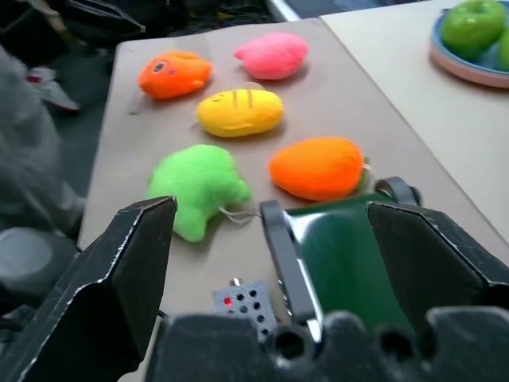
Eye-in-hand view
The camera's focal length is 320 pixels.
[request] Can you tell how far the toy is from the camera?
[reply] Approximately 42.7 cm
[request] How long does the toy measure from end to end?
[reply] Approximately 10.7 cm
